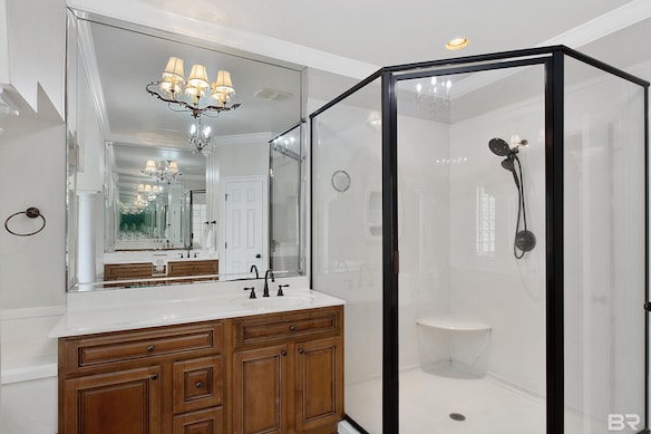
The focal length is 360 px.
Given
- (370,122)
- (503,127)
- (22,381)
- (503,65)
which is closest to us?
(22,381)

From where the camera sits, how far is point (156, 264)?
7.90 ft

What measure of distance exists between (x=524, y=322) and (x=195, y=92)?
2.86 meters

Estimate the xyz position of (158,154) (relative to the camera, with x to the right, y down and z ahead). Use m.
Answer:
(-1.13, -0.42, 2.45)

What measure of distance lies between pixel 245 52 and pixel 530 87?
1.88m

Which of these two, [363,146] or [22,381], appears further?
[363,146]

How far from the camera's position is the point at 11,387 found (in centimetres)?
164

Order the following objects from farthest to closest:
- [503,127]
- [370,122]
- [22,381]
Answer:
[503,127] > [370,122] > [22,381]

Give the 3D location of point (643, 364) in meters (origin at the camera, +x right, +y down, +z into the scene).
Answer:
(2.02, 0.93, 2.27)

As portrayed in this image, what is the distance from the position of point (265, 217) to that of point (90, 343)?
4.67 ft

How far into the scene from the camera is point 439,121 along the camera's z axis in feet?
9.08

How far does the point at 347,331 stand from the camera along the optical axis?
2592 mm

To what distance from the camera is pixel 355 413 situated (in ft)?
7.90

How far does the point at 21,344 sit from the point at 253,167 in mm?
1747

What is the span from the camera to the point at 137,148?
2393 millimetres

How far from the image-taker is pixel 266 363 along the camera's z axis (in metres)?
2.16

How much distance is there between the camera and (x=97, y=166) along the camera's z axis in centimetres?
228

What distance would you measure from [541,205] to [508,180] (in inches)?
27.7

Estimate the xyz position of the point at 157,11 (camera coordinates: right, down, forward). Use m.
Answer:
(-1.05, -1.28, 2.29)

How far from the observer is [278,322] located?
2212 millimetres

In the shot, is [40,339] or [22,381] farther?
[40,339]

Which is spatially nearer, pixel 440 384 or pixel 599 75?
pixel 599 75

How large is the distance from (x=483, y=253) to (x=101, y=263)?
279 cm
